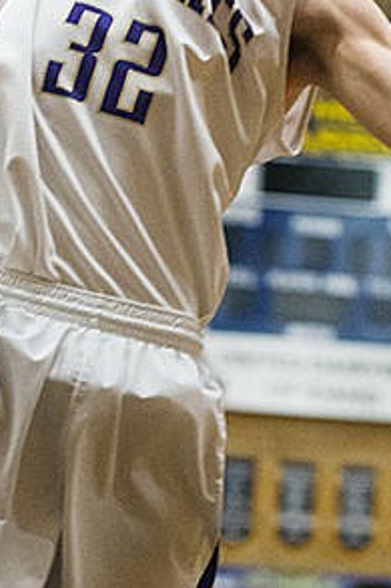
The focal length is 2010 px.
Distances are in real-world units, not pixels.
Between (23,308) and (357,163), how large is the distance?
9028 millimetres

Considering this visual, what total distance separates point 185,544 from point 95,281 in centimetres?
44

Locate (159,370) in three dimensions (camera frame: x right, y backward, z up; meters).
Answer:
(-0.05, -3.04, -0.11)

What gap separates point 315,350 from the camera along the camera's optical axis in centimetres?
1175

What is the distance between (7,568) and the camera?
2964 mm

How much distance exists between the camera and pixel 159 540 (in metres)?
3.09

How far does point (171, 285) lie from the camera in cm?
310

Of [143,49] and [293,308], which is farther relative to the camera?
[293,308]

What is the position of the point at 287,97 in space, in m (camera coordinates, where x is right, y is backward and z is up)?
(0.15, -3.36, 0.33)

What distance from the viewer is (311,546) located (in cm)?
1178

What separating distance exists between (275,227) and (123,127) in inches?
343

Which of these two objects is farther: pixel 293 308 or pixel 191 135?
pixel 293 308

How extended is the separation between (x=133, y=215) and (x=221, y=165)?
0.67 ft

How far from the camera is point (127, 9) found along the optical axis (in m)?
3.11

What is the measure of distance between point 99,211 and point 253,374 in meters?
8.70

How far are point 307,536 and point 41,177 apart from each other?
29.3ft

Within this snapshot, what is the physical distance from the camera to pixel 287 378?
38.5 feet

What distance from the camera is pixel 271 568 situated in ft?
38.3

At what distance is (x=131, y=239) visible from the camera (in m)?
3.06

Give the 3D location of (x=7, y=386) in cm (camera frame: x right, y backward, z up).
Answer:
(-28, -295, -13)
